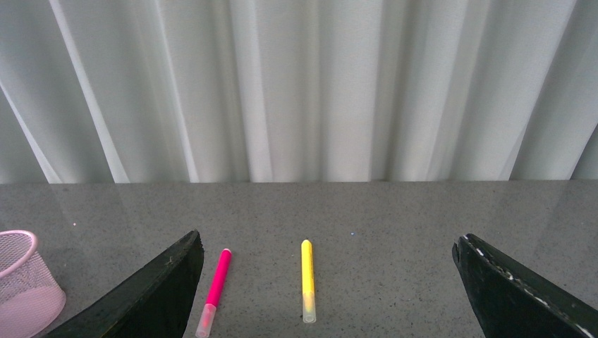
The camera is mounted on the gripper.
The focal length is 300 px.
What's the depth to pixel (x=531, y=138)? 62.1 centimeters.
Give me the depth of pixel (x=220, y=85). 57.5 centimeters.
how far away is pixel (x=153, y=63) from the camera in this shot 55.1 centimeters.
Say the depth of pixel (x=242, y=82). 54.7 centimeters.
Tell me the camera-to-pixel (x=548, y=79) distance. 55.2 centimeters.
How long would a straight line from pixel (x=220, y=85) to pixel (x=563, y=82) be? 66.2 centimeters.
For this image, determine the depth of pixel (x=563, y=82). 55.6 centimeters.
